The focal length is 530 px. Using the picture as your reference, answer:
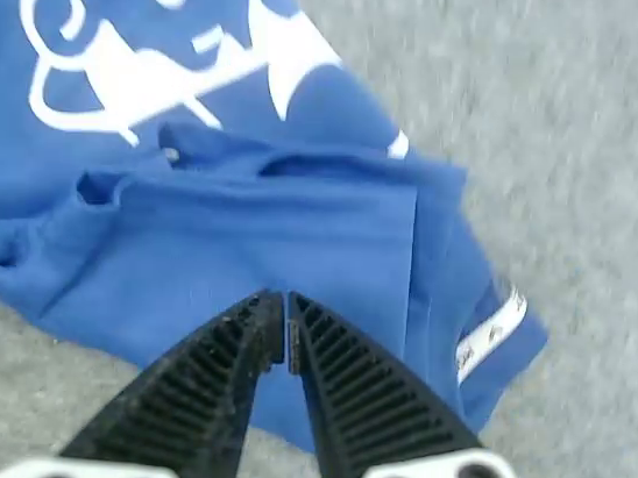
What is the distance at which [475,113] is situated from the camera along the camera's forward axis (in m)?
0.198

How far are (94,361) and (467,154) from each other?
0.500 ft

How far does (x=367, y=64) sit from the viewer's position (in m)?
0.184

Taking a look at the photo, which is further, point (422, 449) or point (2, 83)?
point (2, 83)

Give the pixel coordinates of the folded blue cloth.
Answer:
(254,229)

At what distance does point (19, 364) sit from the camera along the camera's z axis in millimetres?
173

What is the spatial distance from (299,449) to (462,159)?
0.128 meters

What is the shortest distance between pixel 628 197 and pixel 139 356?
20.2cm

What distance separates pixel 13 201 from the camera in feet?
0.509

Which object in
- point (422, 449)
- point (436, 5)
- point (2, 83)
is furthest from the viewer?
point (436, 5)

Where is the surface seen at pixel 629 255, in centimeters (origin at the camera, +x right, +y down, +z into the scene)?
(13.4, 0.7, 23.0)

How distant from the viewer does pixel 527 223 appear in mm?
213

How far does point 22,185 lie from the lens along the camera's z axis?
0.154 meters

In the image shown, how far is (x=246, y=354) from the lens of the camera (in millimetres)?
110

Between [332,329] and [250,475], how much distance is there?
11.6 centimetres

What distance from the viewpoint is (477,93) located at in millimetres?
197

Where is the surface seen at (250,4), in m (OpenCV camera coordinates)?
(-0.021, -0.072, 0.161)

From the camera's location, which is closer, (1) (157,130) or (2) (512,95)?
(1) (157,130)
